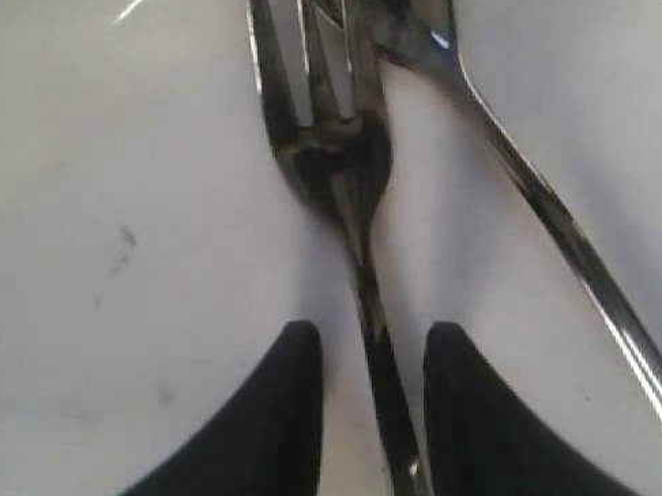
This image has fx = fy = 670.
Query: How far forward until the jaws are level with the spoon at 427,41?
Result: 2.3 centimeters more.
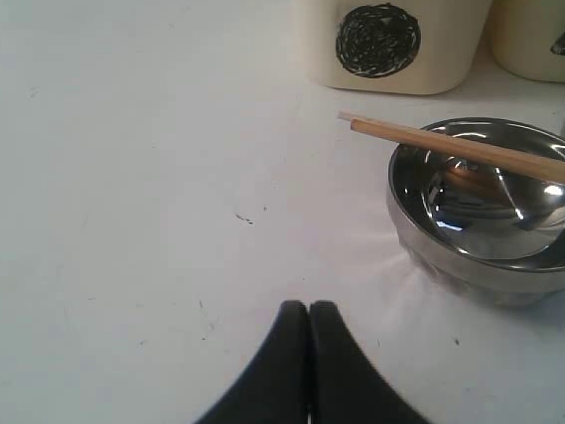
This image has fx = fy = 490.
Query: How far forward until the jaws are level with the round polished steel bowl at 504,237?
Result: 14.6 centimeters more.
